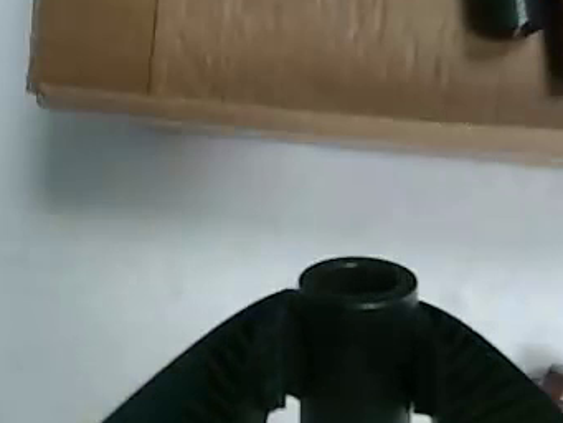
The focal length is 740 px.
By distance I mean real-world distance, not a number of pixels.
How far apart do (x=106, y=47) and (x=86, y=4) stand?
1.3 cm

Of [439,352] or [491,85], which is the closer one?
[439,352]

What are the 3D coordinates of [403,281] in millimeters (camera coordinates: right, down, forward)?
(21, 12, 124)

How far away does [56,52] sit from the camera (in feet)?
0.669

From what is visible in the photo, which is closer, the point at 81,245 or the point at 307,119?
the point at 307,119

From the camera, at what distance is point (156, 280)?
0.259 meters

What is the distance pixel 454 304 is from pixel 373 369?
0.400ft

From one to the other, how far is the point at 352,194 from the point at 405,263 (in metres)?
0.028

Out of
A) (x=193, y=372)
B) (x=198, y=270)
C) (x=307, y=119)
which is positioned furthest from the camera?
(x=198, y=270)

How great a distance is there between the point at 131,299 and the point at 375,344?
0.157m

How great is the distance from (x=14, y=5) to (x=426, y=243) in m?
0.162

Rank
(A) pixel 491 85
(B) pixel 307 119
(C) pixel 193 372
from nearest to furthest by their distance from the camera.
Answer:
1. (C) pixel 193 372
2. (B) pixel 307 119
3. (A) pixel 491 85

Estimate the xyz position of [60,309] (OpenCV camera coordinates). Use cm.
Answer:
(-7.5, 3.4, 26.7)

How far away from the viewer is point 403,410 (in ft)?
0.411

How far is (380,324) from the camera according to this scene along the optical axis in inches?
4.61

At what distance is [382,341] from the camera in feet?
0.388

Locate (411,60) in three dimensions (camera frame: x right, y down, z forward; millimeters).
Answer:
(41, -48, 234)

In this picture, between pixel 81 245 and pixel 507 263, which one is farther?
pixel 81 245

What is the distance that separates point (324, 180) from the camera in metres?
0.244

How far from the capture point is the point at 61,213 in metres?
0.267

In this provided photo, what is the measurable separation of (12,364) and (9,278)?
0.097 ft

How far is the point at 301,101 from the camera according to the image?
24.3 cm

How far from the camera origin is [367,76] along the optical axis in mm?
237
